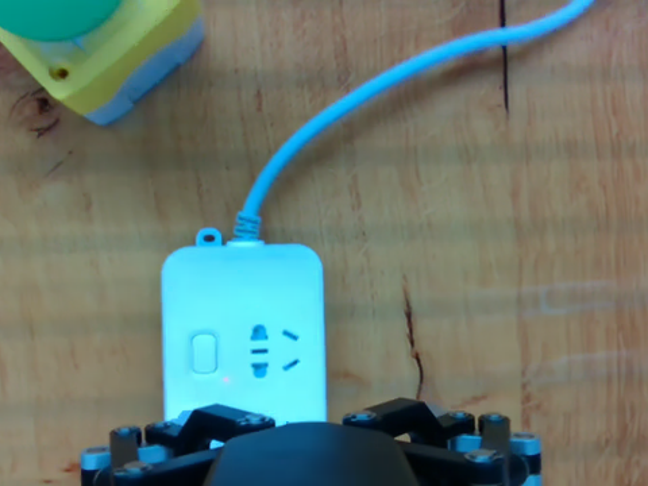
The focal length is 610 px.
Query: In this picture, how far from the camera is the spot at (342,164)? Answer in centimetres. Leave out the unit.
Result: 31.3
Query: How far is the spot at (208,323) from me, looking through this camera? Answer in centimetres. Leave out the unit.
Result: 27.5
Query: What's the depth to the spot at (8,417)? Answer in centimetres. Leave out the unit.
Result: 29.5
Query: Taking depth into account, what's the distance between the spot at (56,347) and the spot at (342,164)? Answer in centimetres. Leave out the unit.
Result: 16.9
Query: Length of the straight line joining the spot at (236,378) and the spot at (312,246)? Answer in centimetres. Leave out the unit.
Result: 7.7
